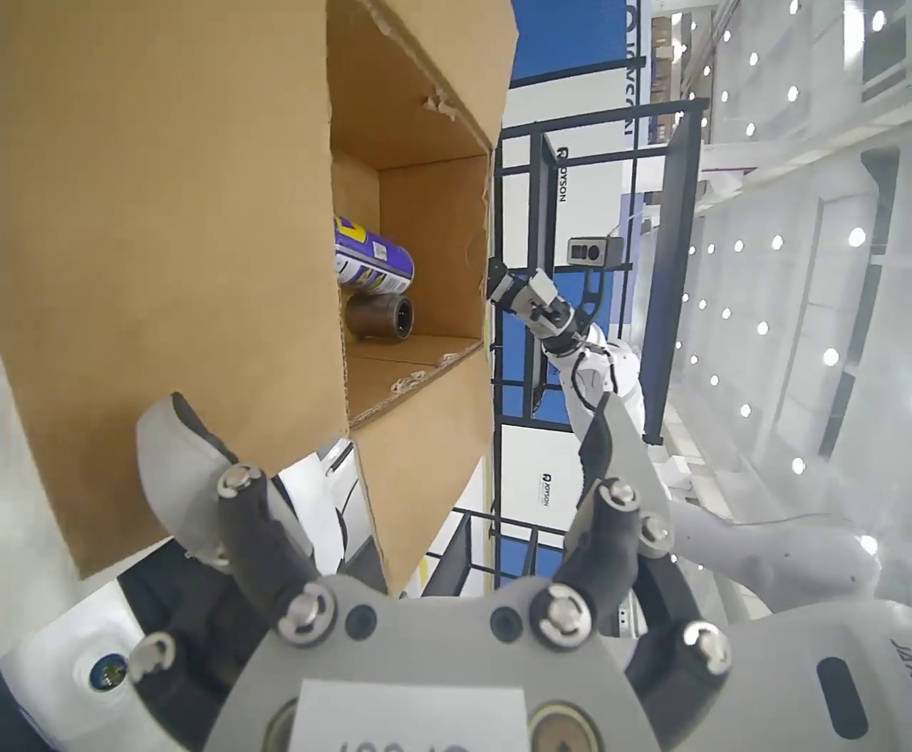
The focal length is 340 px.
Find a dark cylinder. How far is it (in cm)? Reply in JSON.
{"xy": [378, 319], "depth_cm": 40.9}
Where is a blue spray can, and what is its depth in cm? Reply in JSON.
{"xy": [369, 255], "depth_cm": 34.3}
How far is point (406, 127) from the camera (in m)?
0.33
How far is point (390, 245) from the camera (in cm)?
38.1
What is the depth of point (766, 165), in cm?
364.8
